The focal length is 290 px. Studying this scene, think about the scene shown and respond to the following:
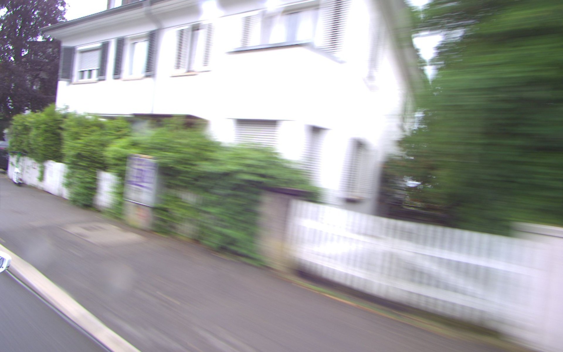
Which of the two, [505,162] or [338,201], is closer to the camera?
[505,162]

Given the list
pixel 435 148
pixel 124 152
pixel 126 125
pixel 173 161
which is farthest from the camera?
pixel 126 125

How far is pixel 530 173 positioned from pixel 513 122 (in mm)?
705

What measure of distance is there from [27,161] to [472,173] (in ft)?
47.0

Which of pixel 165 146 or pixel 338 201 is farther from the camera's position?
pixel 338 201

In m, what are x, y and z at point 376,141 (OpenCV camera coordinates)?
(3.00, -1.29, 9.23)

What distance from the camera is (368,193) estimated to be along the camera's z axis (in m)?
8.87

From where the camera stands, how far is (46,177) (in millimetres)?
9761

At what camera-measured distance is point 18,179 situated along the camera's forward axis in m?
10.3

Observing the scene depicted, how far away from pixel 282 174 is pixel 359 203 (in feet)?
14.0

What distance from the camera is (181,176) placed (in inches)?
220

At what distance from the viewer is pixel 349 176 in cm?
687

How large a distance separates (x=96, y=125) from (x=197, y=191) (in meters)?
5.16

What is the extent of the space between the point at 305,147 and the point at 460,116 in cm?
394

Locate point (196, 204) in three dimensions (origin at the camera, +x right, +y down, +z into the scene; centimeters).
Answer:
(-163, 37, 547)

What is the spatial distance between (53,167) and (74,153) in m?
2.79

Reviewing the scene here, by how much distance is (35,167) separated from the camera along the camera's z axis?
10.4 meters

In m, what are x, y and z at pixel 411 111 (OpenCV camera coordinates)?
(1.34, -0.73, 3.00)

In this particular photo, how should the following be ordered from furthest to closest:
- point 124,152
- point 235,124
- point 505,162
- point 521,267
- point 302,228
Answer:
point 235,124
point 124,152
point 302,228
point 505,162
point 521,267

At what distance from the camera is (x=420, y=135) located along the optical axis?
11.2 feet

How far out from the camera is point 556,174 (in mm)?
3088

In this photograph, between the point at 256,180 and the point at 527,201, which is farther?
the point at 256,180

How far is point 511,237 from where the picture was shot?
149 inches
